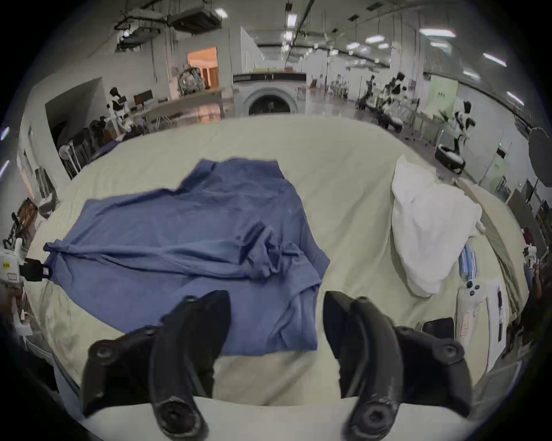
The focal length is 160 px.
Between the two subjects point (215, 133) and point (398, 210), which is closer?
point (398, 210)

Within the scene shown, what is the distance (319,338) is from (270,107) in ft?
4.808

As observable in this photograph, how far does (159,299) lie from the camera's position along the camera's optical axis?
0.159 metres

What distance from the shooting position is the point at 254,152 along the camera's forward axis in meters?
0.405

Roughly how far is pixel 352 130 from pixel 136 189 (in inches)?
31.39

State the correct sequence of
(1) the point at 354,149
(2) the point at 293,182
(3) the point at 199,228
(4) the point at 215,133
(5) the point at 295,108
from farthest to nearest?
(5) the point at 295,108
(4) the point at 215,133
(1) the point at 354,149
(2) the point at 293,182
(3) the point at 199,228

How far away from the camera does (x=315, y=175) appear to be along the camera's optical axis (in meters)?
0.329

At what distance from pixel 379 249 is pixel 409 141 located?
13.487 feet

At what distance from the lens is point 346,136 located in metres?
0.513

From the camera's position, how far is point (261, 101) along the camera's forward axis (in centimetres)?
110.0

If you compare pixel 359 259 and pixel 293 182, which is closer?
pixel 359 259

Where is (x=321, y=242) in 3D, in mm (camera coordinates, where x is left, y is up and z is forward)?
(-65, -31, 225)

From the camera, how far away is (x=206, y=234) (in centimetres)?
23.0

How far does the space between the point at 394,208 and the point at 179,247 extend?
357 millimetres

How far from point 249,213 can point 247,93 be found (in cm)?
126.8

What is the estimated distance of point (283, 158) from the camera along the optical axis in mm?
379

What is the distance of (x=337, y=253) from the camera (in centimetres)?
21.2

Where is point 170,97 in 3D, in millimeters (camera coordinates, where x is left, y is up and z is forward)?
(996, 1164, 1040)

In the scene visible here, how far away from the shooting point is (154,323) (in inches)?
5.33

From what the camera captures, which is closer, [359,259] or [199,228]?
[359,259]

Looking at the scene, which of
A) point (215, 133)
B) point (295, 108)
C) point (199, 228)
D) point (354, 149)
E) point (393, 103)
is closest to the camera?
point (199, 228)

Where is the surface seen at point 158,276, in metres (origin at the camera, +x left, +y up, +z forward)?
(0.163, -0.077, 0.180)

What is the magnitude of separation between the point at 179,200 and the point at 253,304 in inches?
9.46
